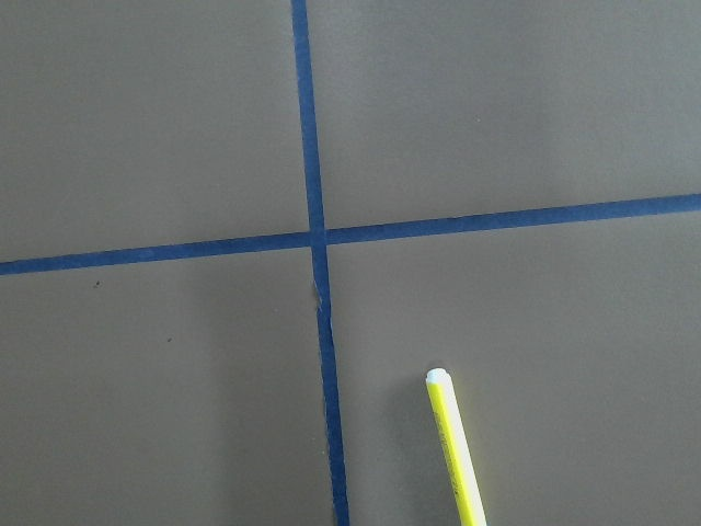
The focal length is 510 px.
Locate the yellow pen and estimate the distance from the camera (inches).
<457, 449>, 12.2 in
How far is it from the surface at <359, 459> over to the surface at <139, 96>?
Around 11.3 in
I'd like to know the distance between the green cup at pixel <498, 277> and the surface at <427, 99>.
This photo doesn't show any green cup.
Under 6 in from the camera, the surface at <289, 95>?
Nope
